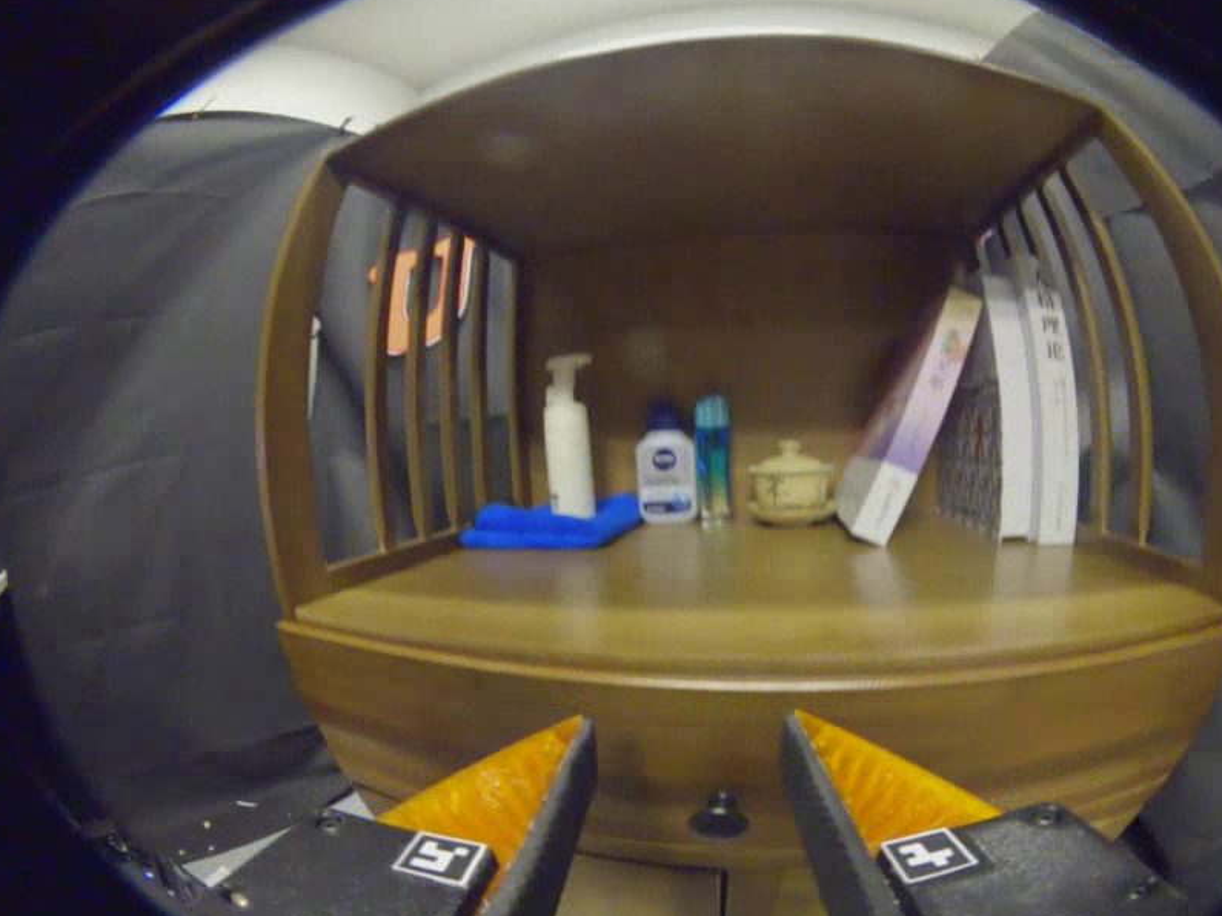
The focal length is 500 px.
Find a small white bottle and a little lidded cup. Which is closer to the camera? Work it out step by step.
Small white bottle: pixel (666, 471), depth ≈ 48.7 cm
Little lidded cup: pixel (790, 483), depth ≈ 43.4 cm
Depths: 43.4 < 48.7
Closer: little lidded cup
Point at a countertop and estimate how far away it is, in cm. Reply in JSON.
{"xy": [747, 595], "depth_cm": 25.7}
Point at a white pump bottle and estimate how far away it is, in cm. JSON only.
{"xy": [567, 440], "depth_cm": 46.6}
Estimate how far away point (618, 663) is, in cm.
18.7
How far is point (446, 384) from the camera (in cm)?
40.8
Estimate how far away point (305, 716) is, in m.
0.81
